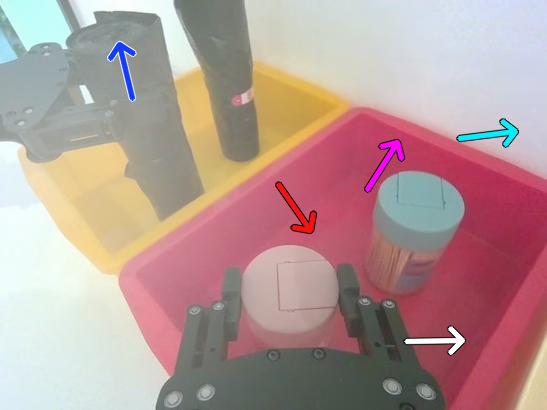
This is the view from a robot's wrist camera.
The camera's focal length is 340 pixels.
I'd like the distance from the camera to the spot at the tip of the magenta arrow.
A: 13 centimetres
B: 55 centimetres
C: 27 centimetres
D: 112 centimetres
C: 27 centimetres
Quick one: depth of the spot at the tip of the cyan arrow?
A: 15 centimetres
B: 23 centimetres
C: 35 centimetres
B: 23 centimetres
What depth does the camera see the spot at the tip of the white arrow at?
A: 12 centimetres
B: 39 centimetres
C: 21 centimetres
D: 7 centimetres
C: 21 centimetres
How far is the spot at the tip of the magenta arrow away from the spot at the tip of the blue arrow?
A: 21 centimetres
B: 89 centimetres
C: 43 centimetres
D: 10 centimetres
A: 21 centimetres
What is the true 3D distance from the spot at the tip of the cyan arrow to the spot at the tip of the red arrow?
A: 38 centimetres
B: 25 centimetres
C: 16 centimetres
C: 16 centimetres
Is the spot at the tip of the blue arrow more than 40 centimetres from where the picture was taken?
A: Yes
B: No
B: No
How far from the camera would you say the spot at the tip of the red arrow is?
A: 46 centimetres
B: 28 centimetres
B: 28 centimetres
